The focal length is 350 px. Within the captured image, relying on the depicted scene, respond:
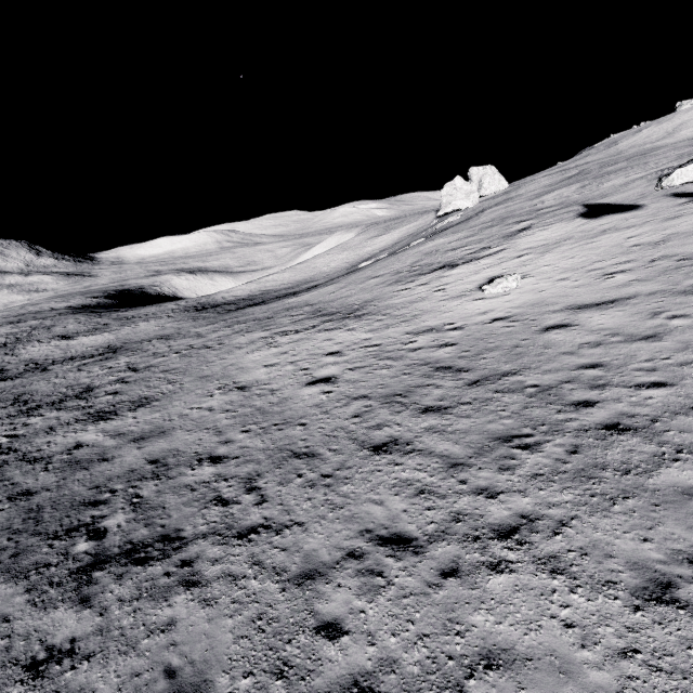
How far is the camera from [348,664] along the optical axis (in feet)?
17.7

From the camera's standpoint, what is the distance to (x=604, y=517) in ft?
21.2

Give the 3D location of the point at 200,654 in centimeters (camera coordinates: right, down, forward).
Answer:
(-255, 539, 606)

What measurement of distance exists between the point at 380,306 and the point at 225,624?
19399 millimetres

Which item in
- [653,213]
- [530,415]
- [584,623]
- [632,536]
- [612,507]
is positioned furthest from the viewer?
[653,213]

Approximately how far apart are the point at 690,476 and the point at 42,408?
29943 millimetres

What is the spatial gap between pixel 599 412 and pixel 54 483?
1809 cm

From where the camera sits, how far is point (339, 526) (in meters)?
7.89

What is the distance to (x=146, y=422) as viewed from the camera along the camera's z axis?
16.3 meters

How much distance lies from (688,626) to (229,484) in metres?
9.95

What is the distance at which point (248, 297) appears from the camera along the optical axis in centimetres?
6303

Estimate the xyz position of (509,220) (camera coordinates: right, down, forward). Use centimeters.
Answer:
(1551, -1200, 3297)

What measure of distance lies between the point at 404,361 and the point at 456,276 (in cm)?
1146

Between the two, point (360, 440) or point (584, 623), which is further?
point (360, 440)

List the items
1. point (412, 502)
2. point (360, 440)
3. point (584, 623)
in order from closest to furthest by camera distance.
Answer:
point (584, 623) → point (412, 502) → point (360, 440)

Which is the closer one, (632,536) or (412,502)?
(632,536)

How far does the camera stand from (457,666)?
5.03 m

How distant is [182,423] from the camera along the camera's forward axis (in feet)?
50.0

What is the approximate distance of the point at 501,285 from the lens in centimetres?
1839

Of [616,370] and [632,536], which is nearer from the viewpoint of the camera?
[632,536]

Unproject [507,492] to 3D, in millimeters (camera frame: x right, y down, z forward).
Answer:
(3499, 3169, 7539)

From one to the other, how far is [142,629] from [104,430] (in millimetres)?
12458

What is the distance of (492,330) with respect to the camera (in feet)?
49.4
